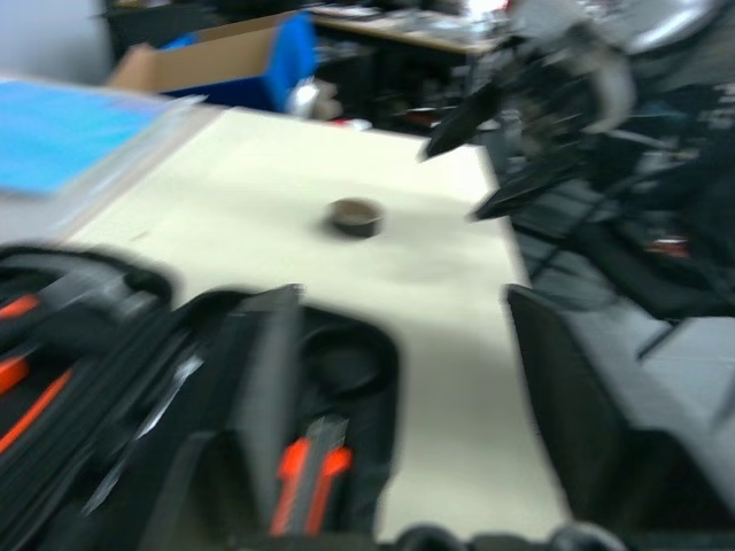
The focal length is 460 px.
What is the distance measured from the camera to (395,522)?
215mm

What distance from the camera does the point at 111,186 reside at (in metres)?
0.432

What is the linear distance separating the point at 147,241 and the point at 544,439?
360mm

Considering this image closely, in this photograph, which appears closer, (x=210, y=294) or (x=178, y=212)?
(x=210, y=294)

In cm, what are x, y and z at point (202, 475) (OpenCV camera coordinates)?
(-2.3, 2.8, 6.3)

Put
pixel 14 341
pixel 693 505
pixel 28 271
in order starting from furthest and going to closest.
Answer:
pixel 28 271
pixel 14 341
pixel 693 505

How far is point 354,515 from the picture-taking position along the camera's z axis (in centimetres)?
19.1

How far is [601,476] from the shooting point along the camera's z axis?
7.0 cm

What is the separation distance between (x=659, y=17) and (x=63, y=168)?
493 mm

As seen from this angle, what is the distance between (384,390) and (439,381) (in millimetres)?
52

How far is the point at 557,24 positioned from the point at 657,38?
0.057 m

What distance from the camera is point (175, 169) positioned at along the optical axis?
0.483 m

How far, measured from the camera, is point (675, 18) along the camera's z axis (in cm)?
26.0

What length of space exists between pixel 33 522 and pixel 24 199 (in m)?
0.318

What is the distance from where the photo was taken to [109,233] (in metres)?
0.369

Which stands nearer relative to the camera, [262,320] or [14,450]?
[262,320]

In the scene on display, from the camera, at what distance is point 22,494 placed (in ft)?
0.573

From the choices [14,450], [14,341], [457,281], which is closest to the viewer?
[14,450]

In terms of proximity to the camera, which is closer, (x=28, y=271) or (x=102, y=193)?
(x=28, y=271)

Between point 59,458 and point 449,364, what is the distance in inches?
8.58

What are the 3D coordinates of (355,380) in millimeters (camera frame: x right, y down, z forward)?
(-7, 59, 259)

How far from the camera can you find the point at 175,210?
41.3 cm

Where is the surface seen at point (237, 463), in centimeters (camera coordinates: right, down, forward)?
(-2.0, 2.8, 6.8)
